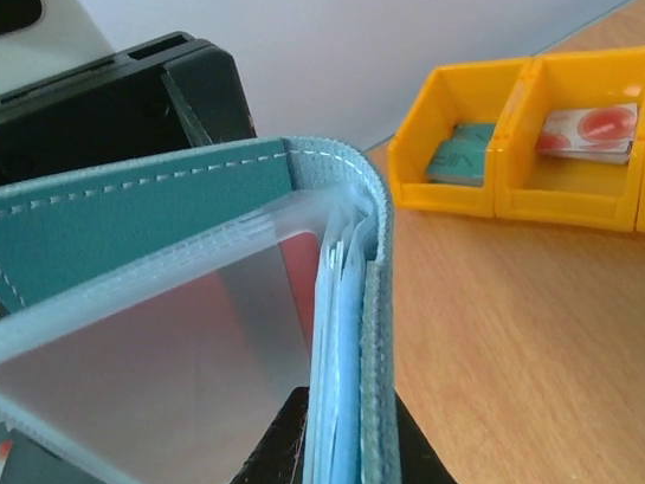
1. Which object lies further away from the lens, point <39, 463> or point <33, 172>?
point <39, 463>
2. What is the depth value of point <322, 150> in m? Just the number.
0.12
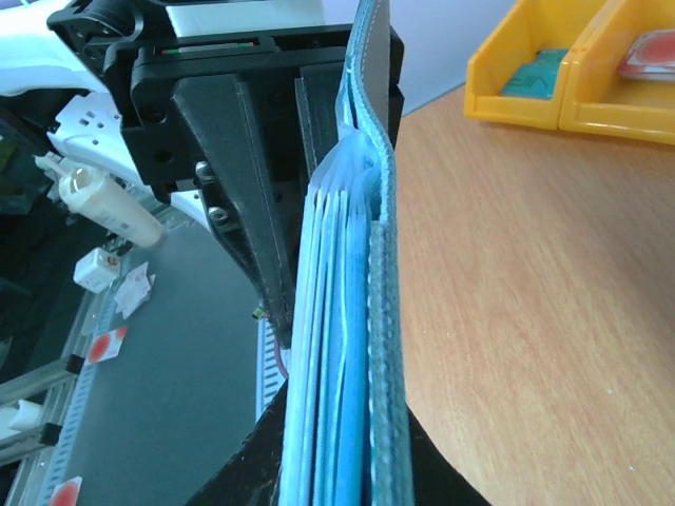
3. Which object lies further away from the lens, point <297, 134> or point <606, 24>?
point <606, 24>
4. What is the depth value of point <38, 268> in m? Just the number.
3.67
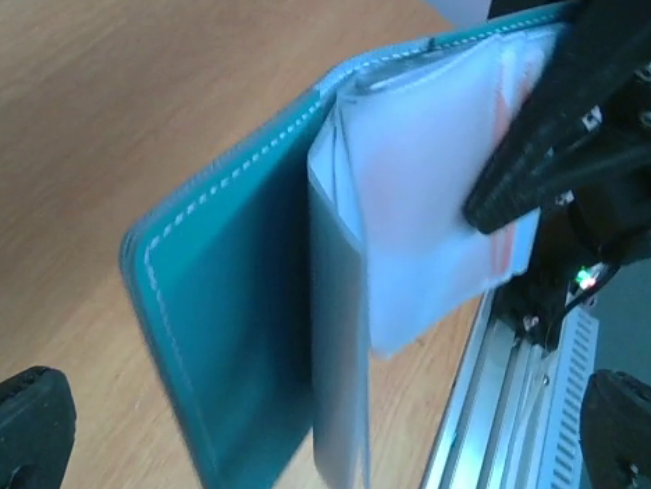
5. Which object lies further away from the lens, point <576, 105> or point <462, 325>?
point <462, 325>
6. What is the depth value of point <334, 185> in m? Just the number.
0.12
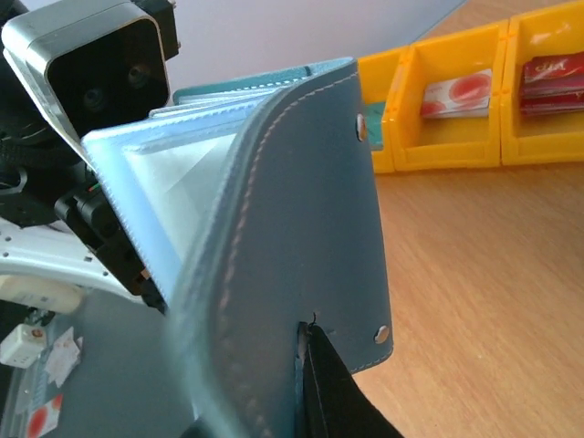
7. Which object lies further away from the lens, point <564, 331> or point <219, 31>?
point <219, 31>
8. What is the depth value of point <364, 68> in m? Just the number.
0.54
